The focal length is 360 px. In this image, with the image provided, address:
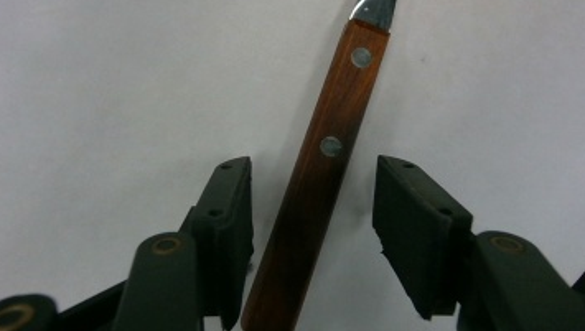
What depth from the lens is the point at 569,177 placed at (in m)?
0.12

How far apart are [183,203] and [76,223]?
0.03m

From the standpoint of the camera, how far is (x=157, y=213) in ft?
0.36

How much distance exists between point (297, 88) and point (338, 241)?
0.05m

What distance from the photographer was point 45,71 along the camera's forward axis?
10.6cm

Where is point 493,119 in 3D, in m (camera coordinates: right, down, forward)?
(0.065, -0.015, 0.116)

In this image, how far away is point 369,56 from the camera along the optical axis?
0.10m

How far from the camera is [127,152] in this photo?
0.359 feet

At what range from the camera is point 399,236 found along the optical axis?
0.277 ft

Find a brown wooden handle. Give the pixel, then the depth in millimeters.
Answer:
[323,177], 105 millimeters

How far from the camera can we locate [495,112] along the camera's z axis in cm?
11.6

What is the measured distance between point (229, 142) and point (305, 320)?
0.06 meters

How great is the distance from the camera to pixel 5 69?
0.345ft

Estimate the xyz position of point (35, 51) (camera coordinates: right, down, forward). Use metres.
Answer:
(-0.078, -0.034, 0.105)

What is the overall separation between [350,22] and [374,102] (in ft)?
0.08
